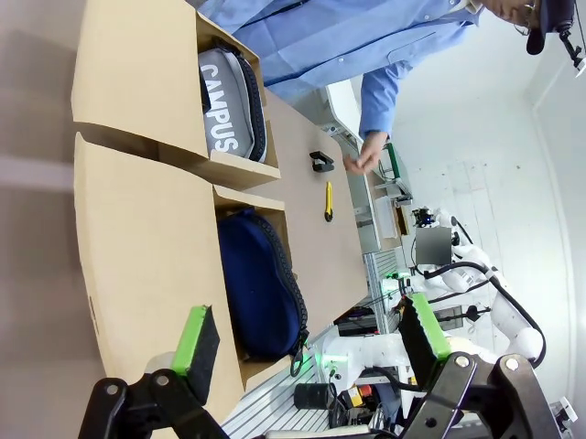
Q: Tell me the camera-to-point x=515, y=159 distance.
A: 293.5 centimetres.
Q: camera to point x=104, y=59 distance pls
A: 23.0 centimetres.
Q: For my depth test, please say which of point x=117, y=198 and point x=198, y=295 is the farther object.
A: Point x=198, y=295.
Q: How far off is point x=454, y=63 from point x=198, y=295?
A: 316.1 centimetres.
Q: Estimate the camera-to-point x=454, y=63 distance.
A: 256.0 centimetres.
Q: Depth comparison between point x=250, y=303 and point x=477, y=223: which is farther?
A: Point x=477, y=223.
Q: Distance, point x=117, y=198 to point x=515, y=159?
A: 374.5 centimetres.
